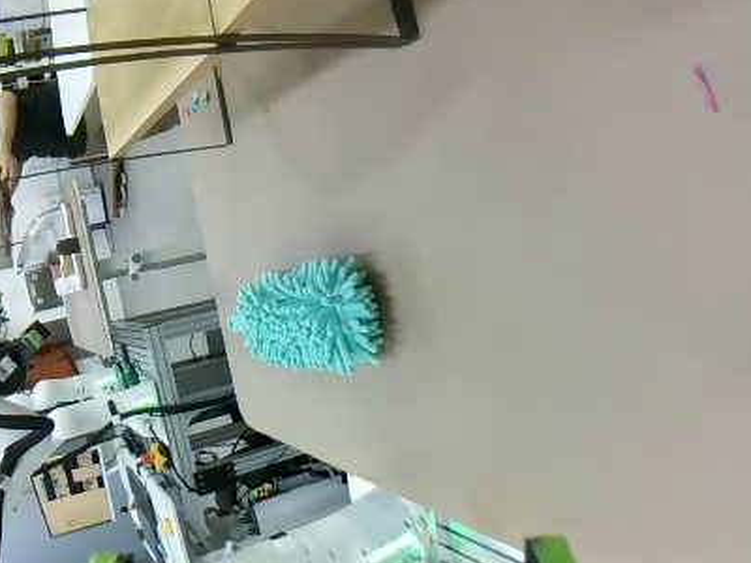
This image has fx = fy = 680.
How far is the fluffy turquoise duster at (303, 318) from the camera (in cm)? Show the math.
Actual span ≈ 10.1 cm
Edge pixels: (295, 269), (311, 367)
Span in the image = √((311 - 295)² + (367 - 269)²) = 99 px
Depth = focal length × actual span / span in the image = 680 × 10.1 / 99 = 69.4 cm
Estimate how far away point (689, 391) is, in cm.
34.8
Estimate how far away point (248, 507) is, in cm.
273.4
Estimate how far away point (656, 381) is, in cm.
37.0
